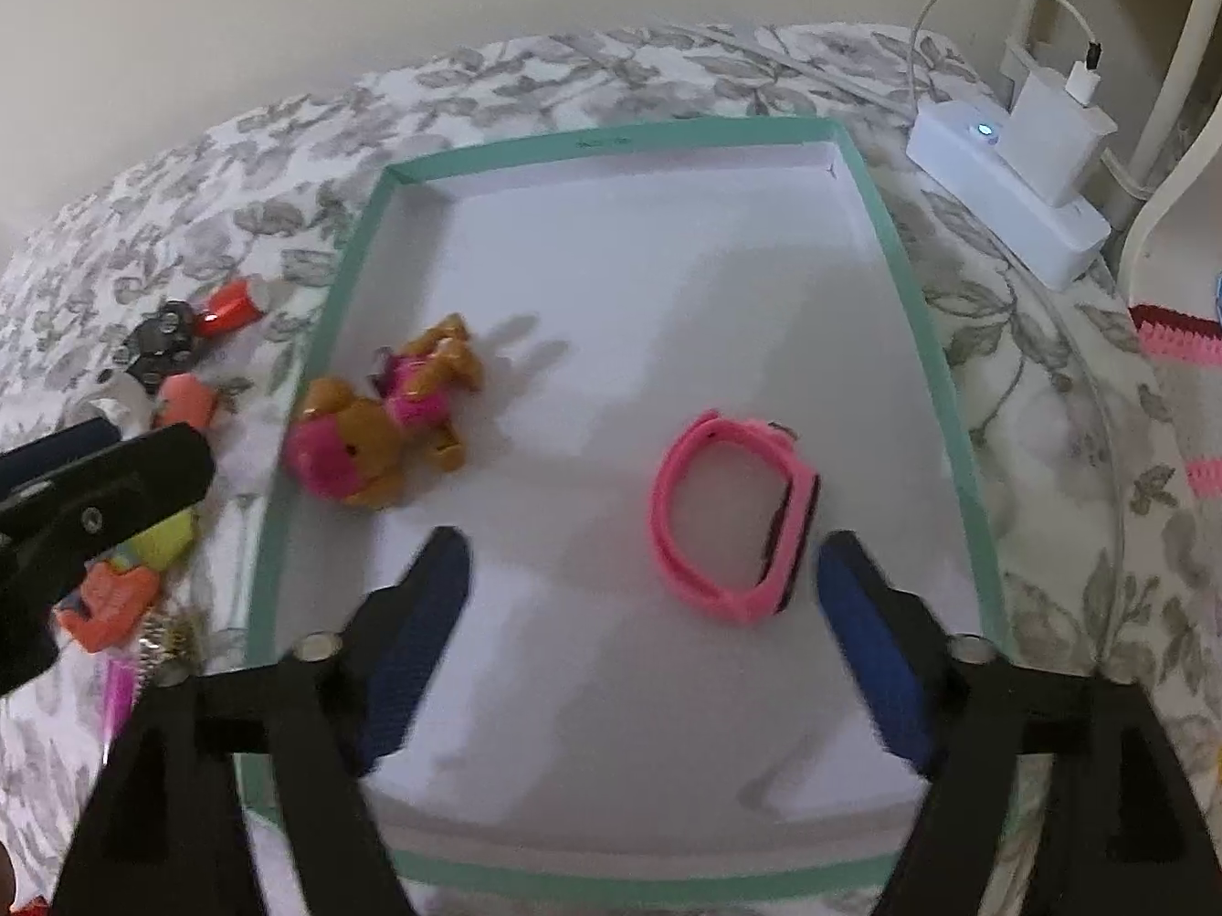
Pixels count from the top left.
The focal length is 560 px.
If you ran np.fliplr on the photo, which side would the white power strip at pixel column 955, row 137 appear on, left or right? Left
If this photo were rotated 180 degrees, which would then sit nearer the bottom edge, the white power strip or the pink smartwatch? The white power strip
